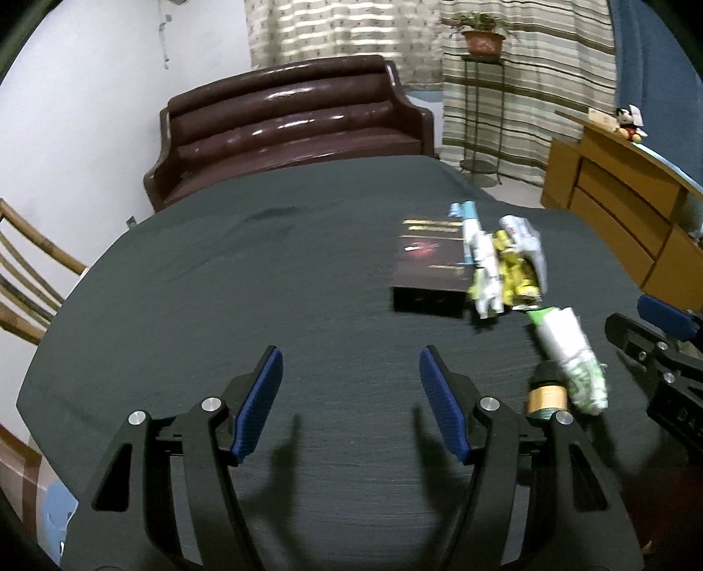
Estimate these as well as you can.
depth to the spot at pixel 142,203: 1510 millimeters
distance from camera to the spot at pixel 280,304: 213 millimeters
the spot at pixel 335,83 depth estimate: 1631 millimeters
